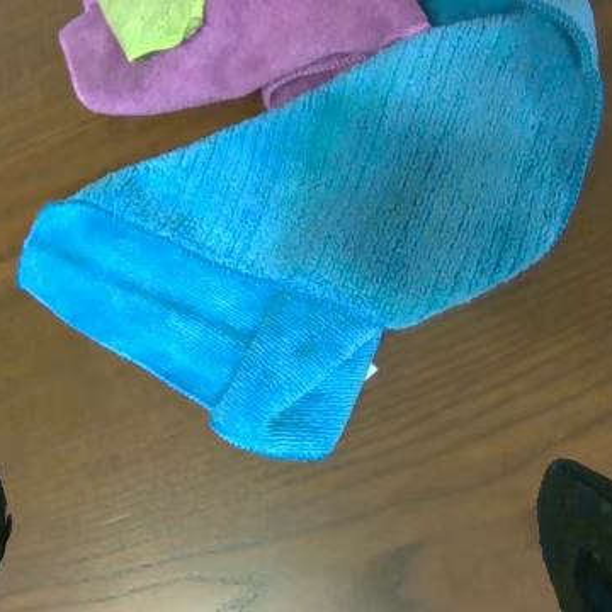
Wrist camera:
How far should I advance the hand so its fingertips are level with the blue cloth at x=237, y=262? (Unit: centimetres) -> 18.4 centimetres
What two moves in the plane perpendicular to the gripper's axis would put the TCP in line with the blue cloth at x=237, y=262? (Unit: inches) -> left by 0.6 inches, then down by 0.9 inches
